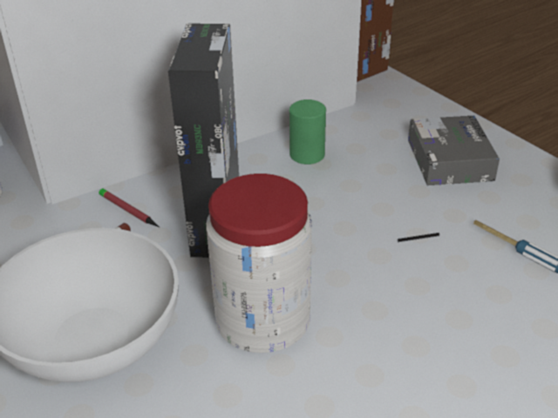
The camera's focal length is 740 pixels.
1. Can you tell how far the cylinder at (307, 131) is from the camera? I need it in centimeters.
75 cm
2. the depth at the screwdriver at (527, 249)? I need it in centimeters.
65 cm
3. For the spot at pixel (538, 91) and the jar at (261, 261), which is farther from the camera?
the spot at pixel (538, 91)
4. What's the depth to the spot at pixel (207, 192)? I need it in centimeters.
62 cm
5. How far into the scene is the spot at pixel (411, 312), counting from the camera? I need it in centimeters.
61 cm
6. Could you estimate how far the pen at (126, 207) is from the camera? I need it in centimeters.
71 cm
